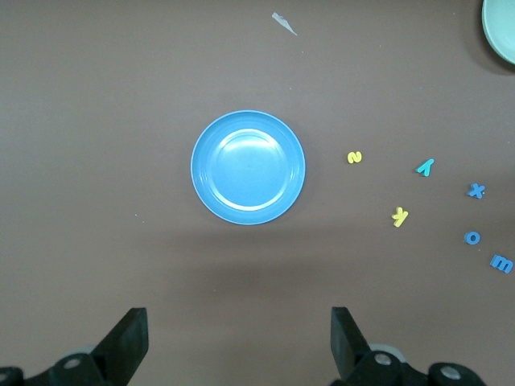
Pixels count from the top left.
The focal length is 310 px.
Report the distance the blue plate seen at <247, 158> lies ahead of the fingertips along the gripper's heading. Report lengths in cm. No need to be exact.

Counting only the direction the gripper points, the blue plate seen at <247, 158> is ahead of the jaw tips by 40 cm.

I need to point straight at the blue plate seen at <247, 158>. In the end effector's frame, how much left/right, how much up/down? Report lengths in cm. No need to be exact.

The in-plane displacement from the gripper axis to the blue plate seen at <247, 158> amounts to 1 cm to the left and 9 cm up.

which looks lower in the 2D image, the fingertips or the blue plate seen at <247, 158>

The fingertips are lower in the 2D image.

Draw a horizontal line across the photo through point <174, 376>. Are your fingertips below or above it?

The fingertips appear above point <174, 376> in the photo.

